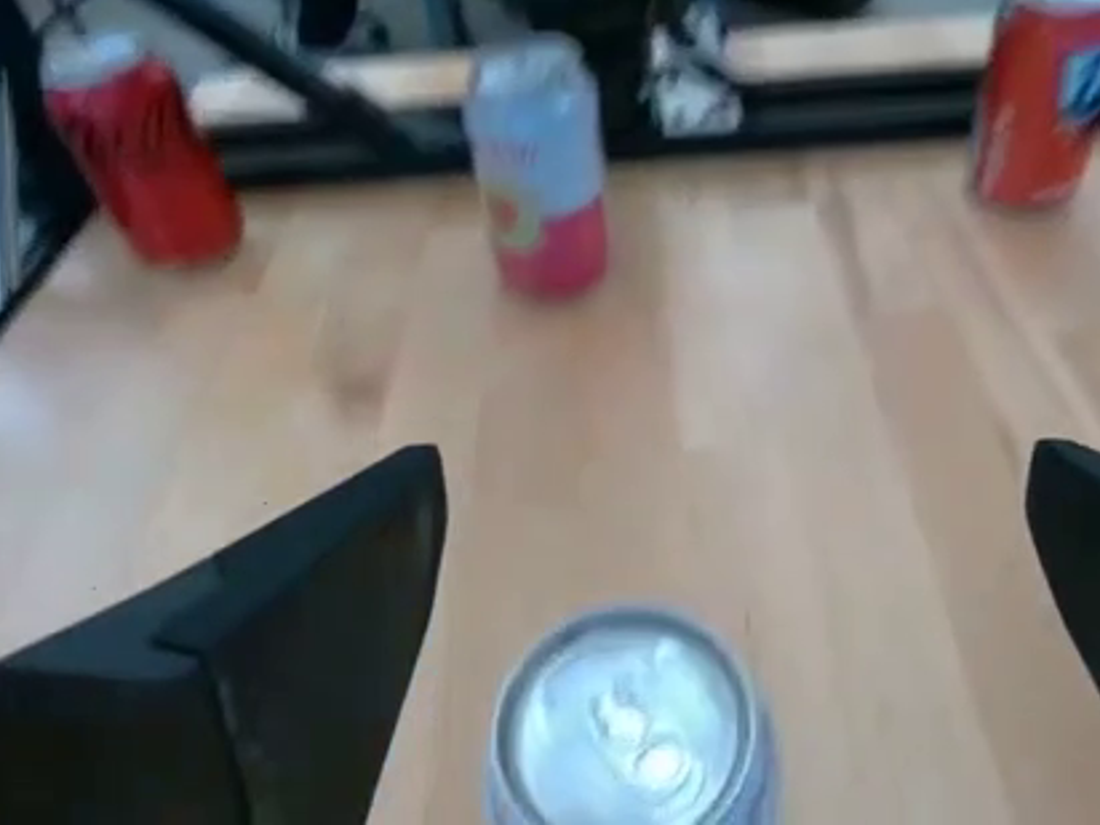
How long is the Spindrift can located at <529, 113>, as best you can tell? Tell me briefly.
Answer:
Around 5.1 inches long.
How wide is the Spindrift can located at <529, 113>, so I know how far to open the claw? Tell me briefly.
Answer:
2.5 inches or so.
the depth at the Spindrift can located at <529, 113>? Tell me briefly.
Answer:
Estimated at 15.6 inches.
